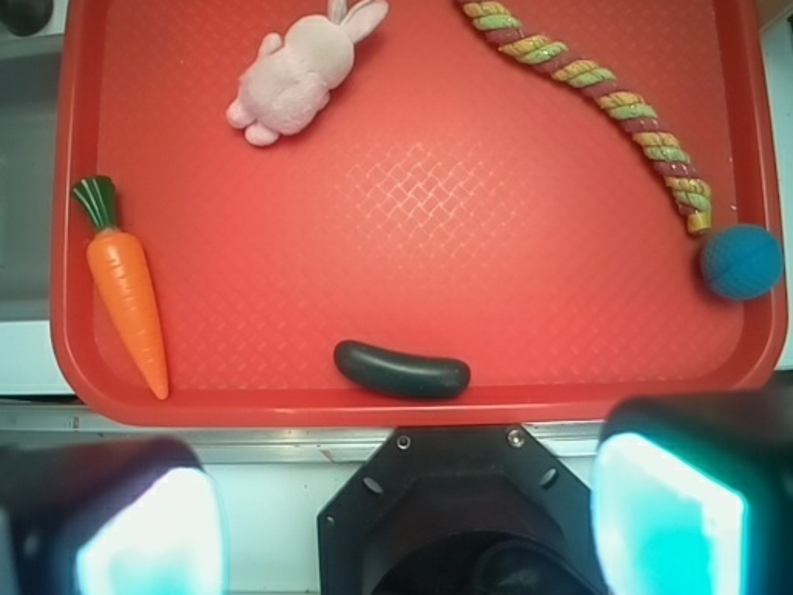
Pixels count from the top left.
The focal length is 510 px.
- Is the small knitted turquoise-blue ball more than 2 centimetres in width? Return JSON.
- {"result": true}
